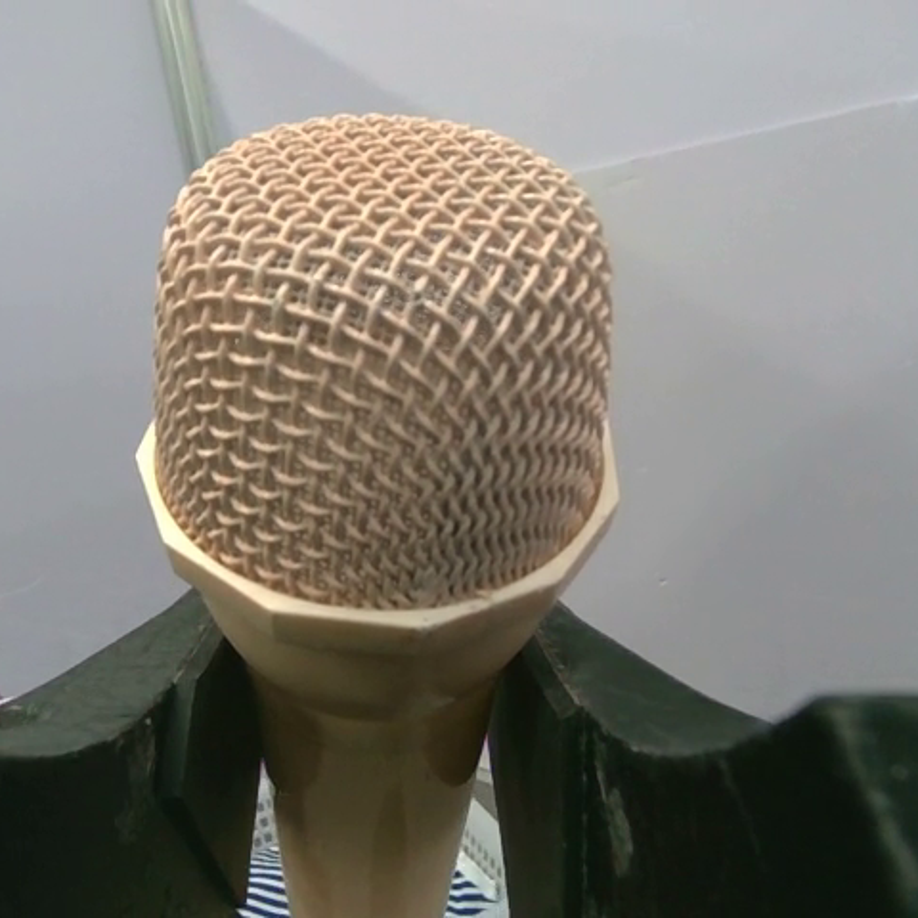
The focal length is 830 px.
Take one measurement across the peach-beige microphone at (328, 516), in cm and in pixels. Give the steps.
Actual span ≈ 4.5 cm
Endpoints: (157, 516), (609, 516)
Span in pixels = 609 - 157 = 452 px
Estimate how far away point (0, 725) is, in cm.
7.2
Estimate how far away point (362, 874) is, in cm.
11.9
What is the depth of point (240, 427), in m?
0.071
